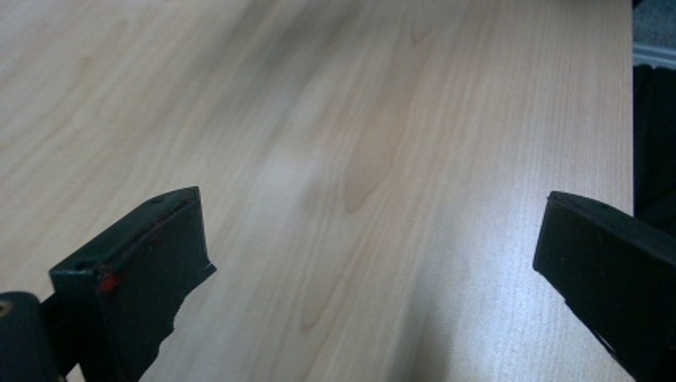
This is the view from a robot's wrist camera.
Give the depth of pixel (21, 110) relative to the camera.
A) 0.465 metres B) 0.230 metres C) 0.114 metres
B
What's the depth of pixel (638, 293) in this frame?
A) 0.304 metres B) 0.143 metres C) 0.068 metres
C
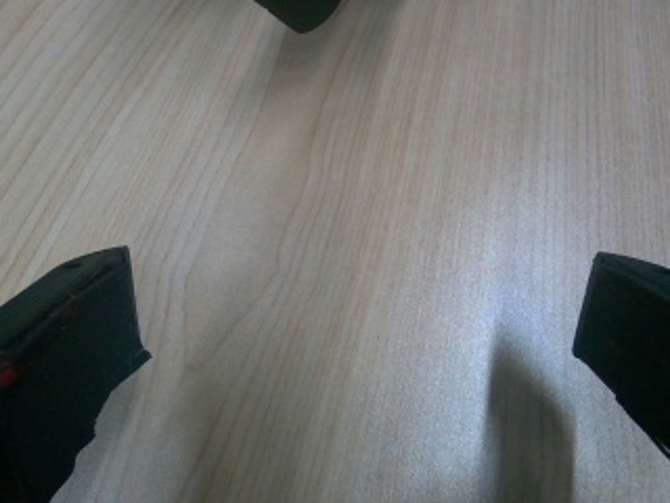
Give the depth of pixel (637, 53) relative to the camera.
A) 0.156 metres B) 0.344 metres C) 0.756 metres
A
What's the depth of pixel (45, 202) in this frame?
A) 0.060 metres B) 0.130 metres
B
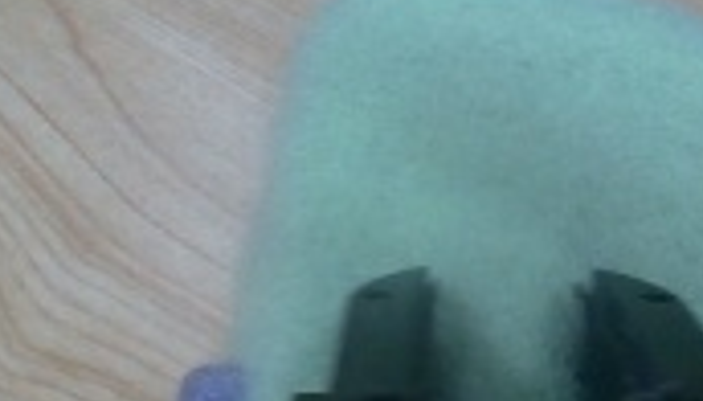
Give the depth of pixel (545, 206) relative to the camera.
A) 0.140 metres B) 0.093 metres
B
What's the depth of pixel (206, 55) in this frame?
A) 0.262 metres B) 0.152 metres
B
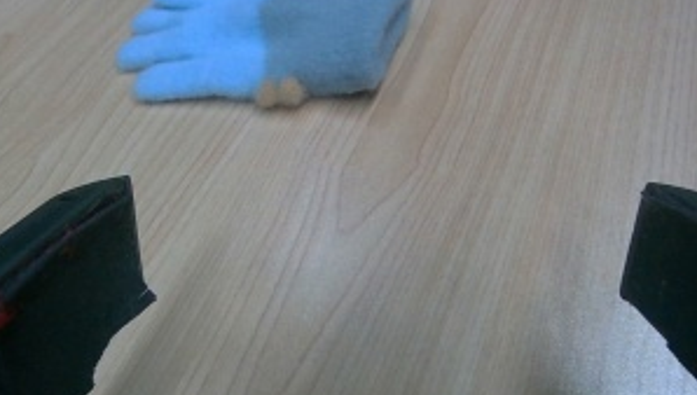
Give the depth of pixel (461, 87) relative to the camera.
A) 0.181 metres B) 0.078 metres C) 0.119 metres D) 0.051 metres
A
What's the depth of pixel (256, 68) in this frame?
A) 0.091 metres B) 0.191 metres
B
